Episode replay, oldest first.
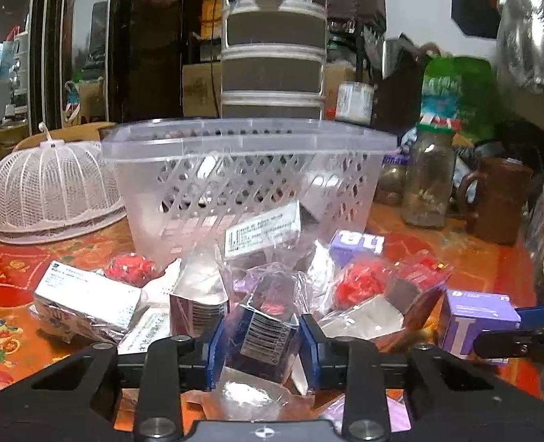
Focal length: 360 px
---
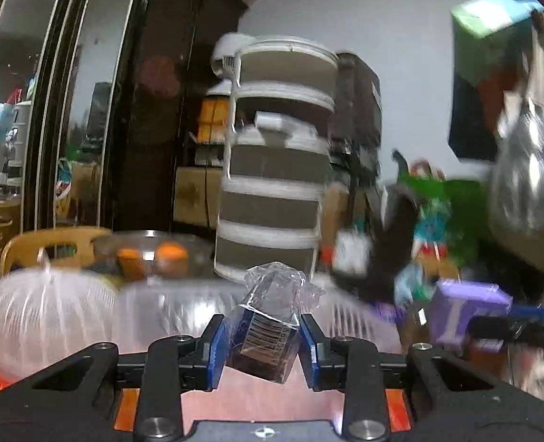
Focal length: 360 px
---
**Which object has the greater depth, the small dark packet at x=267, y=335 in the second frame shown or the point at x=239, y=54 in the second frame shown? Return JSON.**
{"estimate": "point at x=239, y=54 in the second frame shown"}

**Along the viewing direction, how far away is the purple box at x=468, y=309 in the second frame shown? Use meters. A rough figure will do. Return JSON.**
{"estimate_m": 0.21}

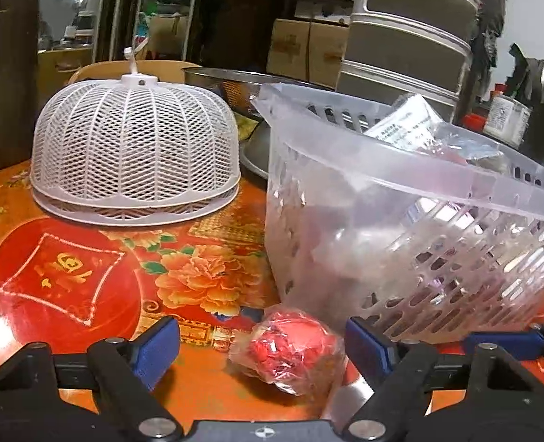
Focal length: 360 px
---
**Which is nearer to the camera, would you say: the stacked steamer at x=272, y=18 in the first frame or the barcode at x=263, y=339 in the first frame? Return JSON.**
{"estimate": "barcode"}

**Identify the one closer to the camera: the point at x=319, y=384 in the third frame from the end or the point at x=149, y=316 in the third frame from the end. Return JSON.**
{"estimate": "point at x=319, y=384 in the third frame from the end"}

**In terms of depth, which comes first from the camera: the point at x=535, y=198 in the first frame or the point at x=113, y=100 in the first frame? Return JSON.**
{"estimate": "point at x=535, y=198 in the first frame"}

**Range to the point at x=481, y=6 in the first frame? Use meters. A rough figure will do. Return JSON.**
{"estimate_m": 0.75}

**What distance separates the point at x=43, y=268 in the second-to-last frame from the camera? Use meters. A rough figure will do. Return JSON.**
{"estimate_m": 0.46}

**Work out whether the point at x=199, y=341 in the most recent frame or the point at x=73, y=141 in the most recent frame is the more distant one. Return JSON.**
{"estimate": "point at x=73, y=141 in the most recent frame"}

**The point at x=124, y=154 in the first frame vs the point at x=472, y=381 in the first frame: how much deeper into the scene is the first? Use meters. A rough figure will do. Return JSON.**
{"estimate_m": 0.18}

